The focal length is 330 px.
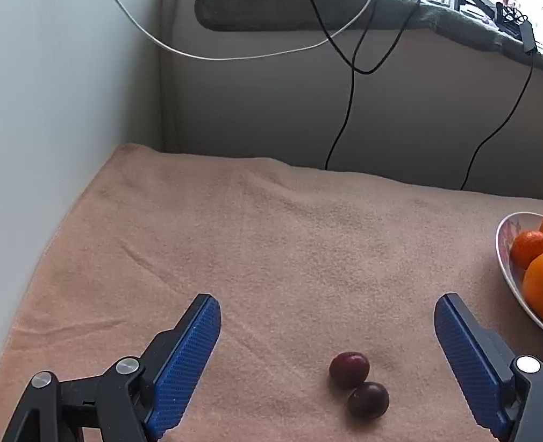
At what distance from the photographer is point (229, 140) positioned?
48.6 centimetres

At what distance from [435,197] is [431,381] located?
215mm

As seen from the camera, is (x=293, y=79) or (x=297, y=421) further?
(x=293, y=79)

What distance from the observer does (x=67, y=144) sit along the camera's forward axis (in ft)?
0.798

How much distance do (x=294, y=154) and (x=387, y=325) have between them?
323 millimetres

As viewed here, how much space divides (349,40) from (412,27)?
0.280 feet

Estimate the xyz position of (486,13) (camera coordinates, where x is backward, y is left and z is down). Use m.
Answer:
(-0.497, -0.445, -0.456)

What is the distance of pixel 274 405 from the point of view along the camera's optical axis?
6.87 inches

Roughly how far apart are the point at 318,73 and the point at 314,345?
340mm

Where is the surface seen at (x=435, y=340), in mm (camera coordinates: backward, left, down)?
(-210, -117, 90)

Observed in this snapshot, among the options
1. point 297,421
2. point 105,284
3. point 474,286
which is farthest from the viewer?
point 474,286

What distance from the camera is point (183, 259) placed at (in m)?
0.249

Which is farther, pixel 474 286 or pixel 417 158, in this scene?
pixel 417 158

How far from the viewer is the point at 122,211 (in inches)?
10.85

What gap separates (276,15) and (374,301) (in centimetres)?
34.9

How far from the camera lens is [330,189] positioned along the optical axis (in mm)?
322

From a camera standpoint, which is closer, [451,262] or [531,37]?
[451,262]

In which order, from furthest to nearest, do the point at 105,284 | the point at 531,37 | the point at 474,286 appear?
the point at 531,37, the point at 474,286, the point at 105,284

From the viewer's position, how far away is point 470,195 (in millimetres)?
348

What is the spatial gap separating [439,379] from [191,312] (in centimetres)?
17.9

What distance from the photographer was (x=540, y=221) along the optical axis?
0.275 metres

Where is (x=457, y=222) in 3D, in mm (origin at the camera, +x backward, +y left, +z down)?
(-307, -193, 2)

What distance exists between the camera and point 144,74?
1.235 feet
